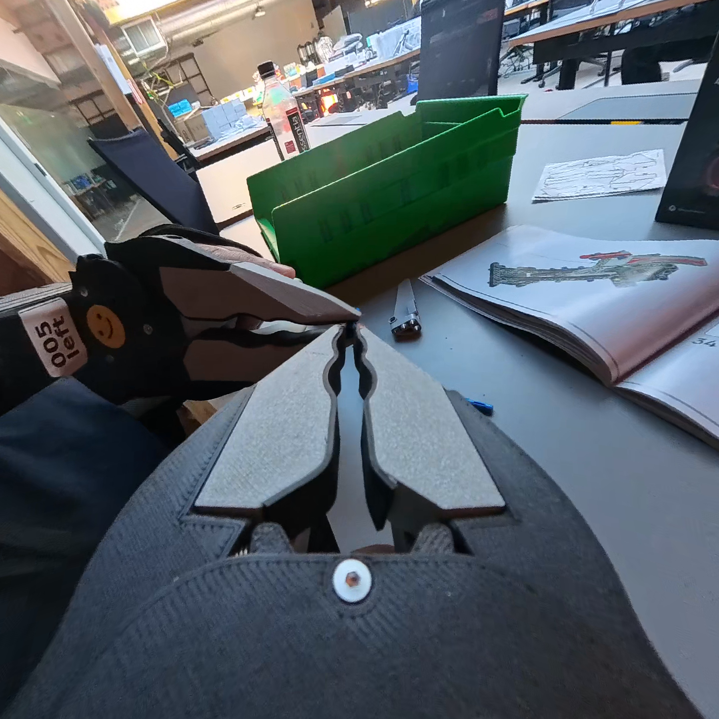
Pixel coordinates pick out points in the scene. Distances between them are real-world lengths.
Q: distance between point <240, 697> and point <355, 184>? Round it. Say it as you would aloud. Thirty-four centimetres.
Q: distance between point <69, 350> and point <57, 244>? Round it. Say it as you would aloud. Four hundred eighty-two centimetres.
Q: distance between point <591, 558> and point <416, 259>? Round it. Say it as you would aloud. Thirty-four centimetres.
